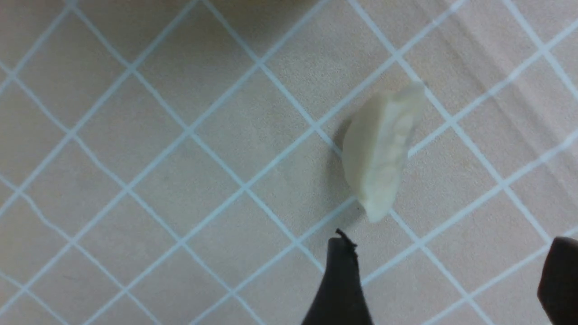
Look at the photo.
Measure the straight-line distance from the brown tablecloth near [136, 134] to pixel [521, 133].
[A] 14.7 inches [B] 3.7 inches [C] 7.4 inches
C
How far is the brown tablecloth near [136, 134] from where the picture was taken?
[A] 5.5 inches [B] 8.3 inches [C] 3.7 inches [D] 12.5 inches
B
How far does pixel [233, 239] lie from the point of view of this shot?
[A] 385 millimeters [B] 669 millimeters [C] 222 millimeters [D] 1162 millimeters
C
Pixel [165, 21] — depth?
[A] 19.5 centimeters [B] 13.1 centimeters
A
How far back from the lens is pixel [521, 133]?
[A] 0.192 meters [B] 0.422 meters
A
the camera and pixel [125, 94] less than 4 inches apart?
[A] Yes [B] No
B
